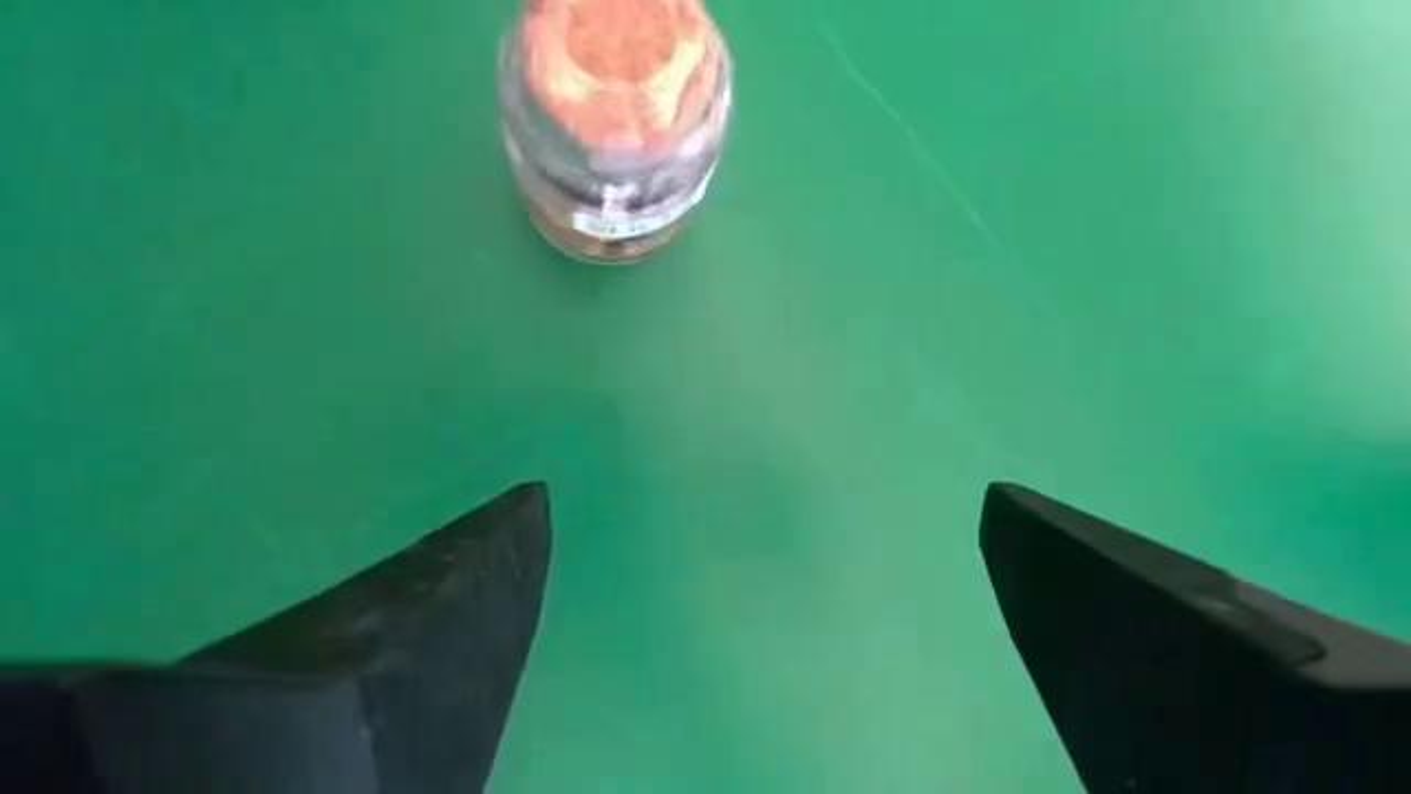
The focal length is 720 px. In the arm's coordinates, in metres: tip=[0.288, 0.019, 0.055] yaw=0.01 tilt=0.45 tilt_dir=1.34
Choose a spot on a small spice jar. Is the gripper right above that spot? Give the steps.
Small spice jar: at (614, 65)
Where the gripper would land: (718, 489)
Gap right in the image ≈ -0.023 m
Gap up in the image ≈ 0.066 m
Image right, in the arm's axes = (cos(yaw), sin(yaw)) = (cos(0.01), sin(0.01)) = (1.000, 0.010)
Image up, in the arm's axes = (-sin(yaw), cos(yaw)) = (-0.010, 1.000)
Move = gap right × image right + gap up × image up = -0.023 × (1.000, 0.010) + 0.066 × (-0.010, 1.000) = (-0.024, 0.066) m
New position = tip + move = (0.288, 0.019) + (-0.024, 0.066) = (0.264, 0.085) m
Length of the move = √((-0.024)² + 0.066²) = 0.070 m
Lined up (within 0.02 m)? 0.070 ≥ 0.02, so no
